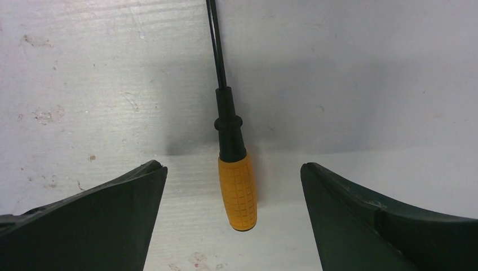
Straight-line distance, gripper fingertips to the screwdriver at [237, 195]?

19 mm

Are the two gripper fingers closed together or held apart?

Held apart

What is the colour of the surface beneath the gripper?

The surface is a pale grey.

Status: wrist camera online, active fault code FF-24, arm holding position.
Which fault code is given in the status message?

The fault code given is FF-24.

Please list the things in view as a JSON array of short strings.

["tool with an orange and black handle", "left gripper finger", "right gripper finger", "pale work surface"]

